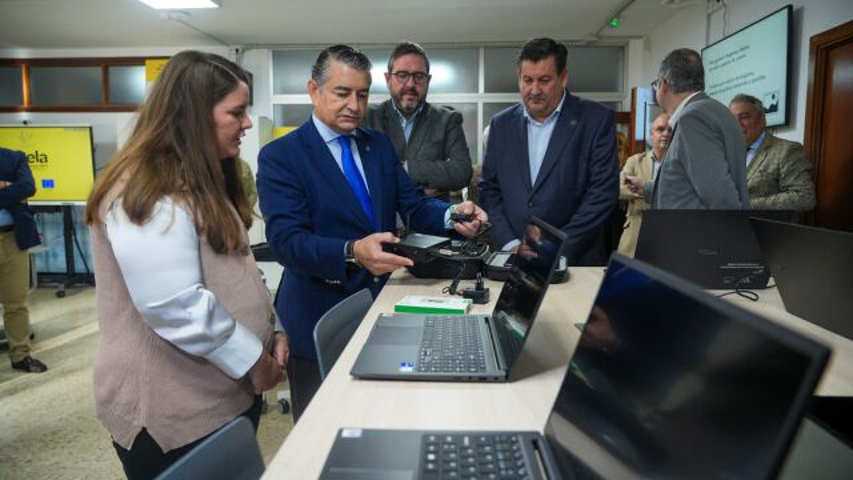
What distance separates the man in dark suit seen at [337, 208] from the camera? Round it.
6 feet

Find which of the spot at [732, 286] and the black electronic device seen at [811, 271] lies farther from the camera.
The spot at [732, 286]

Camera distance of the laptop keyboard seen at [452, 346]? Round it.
5 feet

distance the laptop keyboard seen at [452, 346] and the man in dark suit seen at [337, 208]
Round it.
2 feet

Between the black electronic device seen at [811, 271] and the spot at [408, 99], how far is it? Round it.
5 feet

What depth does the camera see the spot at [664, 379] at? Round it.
3 feet

